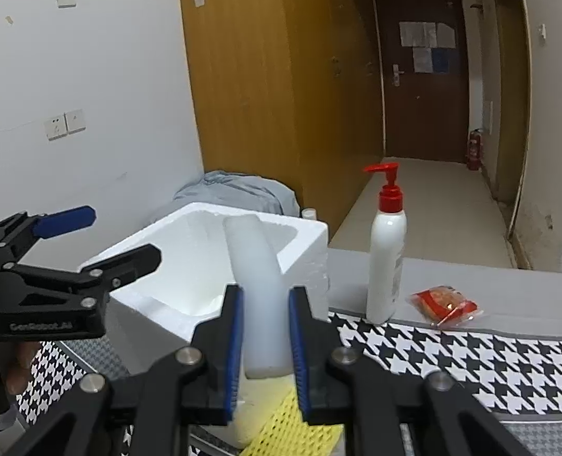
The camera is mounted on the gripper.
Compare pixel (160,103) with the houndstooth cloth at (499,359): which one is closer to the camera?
The houndstooth cloth at (499,359).
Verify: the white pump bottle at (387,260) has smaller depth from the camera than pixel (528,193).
Yes.
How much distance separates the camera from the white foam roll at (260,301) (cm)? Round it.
12cm.
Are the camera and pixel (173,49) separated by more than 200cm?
No.
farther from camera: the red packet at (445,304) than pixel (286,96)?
No.
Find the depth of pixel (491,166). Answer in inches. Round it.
98in.
